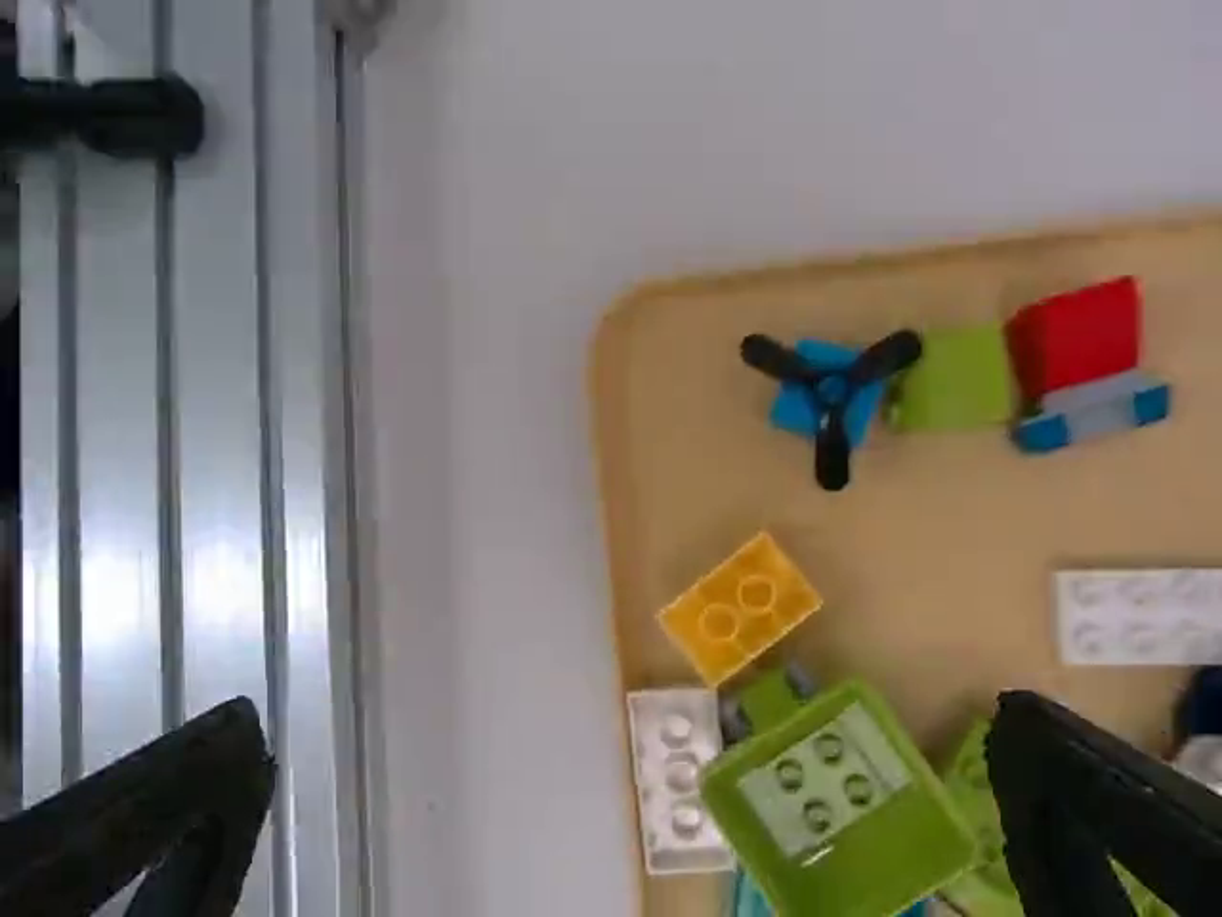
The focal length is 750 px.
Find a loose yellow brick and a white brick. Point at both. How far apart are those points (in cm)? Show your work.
Loose yellow brick: at (743, 608), depth ≈ 26.6 cm
White brick: at (678, 774), depth ≈ 27.0 cm
Gap across the image ≈ 6.6 cm
Depth gap = 27.0 - 26.6 = 0.4 cm
Distance = sqrt(gap across the image^2 + depth gap^2) = sqrt(6.6^2 + 0.4^2) = 6.6 cm
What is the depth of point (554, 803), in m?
0.29
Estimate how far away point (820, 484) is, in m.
0.26
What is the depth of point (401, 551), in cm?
30.5
